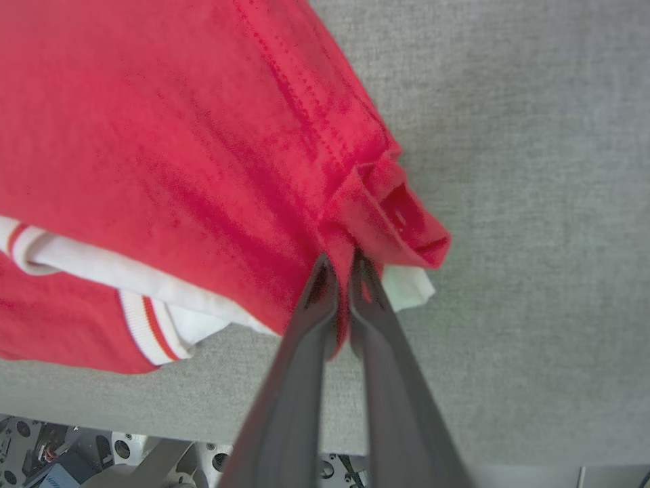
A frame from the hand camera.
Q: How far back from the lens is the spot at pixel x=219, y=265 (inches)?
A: The range from the camera to the spot at pixel x=219, y=265 is 4.6 in.
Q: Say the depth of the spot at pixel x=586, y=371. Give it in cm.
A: Measured from the camera, the spot at pixel x=586, y=371 is 11.8 cm away.
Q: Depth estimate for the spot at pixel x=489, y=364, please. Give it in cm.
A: Relative to the camera, the spot at pixel x=489, y=364 sits at a depth of 12.6 cm.
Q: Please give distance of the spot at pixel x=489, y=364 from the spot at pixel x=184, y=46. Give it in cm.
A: distance from the spot at pixel x=489, y=364 to the spot at pixel x=184, y=46 is roughly 15.8 cm
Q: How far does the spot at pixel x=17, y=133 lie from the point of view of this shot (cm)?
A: Measured from the camera, the spot at pixel x=17, y=133 is 12.4 cm away.
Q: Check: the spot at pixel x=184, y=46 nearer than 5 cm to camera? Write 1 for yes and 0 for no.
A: 0
